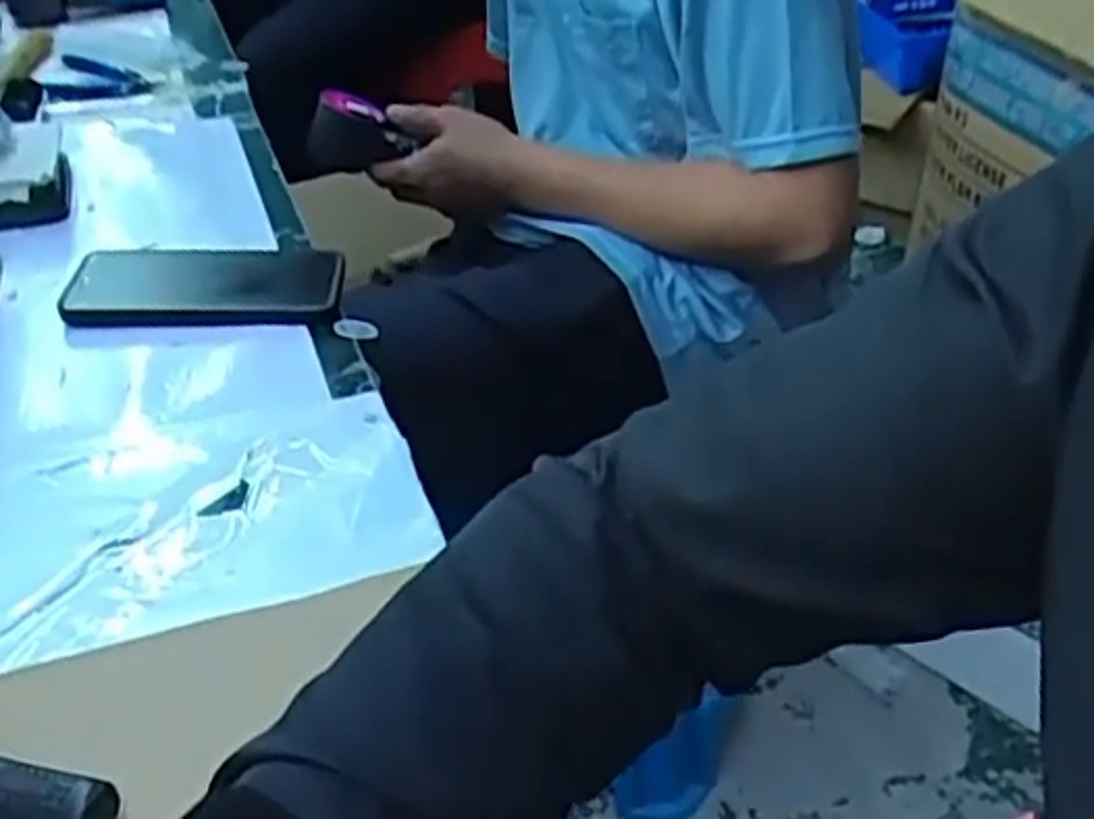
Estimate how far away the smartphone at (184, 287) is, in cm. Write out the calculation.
Edge pixels: (63, 291), (343, 289)
Physical size parallel to the image plane ≈ 17.9 cm
Apparent size = √((343 - 63)² + (291 - 289)²) = 280 px
Focal length ≈ 1170 px
Depth = focal length · physical size / apparent size = 1170 · 17.9 / 280 = 74.8 cm
